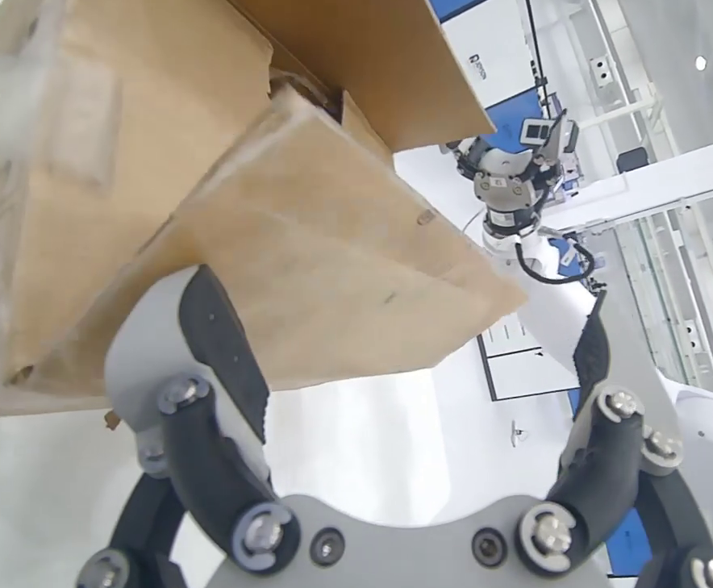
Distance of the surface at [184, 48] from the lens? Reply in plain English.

The z-distance from the camera to the surface at [184, 48] is 0.184 m.

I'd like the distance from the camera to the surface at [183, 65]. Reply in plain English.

The distance between the lens and the surface at [183, 65] is 0.181 m.

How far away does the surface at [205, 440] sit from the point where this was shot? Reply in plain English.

The distance between the lens and the surface at [205, 440] is 0.078 m.

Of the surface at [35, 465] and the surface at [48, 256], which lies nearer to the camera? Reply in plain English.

Out of the surface at [35, 465] and the surface at [48, 256], closest to the camera is the surface at [48, 256].

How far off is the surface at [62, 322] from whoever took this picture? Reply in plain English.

Seen from the camera, the surface at [62, 322] lies at a depth of 0.130 m.

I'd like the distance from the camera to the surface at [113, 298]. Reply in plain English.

The image puts the surface at [113, 298] at a depth of 0.114 m.

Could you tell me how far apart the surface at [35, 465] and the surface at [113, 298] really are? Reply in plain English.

The surface at [35, 465] and the surface at [113, 298] are 0.218 m apart.

